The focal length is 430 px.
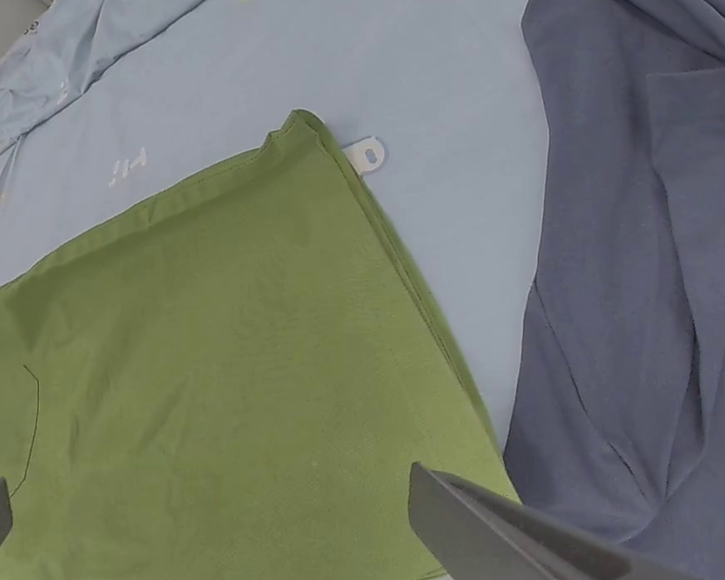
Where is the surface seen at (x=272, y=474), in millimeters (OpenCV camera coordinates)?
(-40, 92, 203)

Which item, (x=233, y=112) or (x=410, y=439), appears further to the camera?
(x=233, y=112)

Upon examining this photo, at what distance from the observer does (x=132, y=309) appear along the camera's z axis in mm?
272

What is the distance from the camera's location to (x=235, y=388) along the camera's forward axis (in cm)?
22.9

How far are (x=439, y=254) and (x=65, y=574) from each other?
28.7cm

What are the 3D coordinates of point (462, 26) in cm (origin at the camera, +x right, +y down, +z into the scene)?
(7.9, -17.4, 27.6)

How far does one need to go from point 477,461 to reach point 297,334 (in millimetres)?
109

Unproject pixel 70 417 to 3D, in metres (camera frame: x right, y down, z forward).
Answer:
(-0.199, 0.096, 0.250)

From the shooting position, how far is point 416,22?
0.956 feet

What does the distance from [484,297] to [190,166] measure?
24.4cm

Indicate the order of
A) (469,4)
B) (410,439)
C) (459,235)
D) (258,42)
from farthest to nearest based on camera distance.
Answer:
(258,42)
(469,4)
(459,235)
(410,439)

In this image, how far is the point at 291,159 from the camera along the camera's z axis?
278 millimetres

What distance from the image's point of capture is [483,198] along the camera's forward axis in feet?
0.769

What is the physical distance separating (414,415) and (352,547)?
0.064 m

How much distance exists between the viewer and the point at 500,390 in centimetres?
19.9

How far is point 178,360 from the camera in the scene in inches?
9.66

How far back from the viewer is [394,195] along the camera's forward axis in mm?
251

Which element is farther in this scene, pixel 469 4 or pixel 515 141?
pixel 469 4

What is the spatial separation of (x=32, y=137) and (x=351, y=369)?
0.619 metres

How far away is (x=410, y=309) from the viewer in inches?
8.74

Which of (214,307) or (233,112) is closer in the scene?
(214,307)

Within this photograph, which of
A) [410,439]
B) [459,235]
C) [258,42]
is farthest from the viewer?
[258,42]

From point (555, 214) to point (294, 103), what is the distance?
196 mm
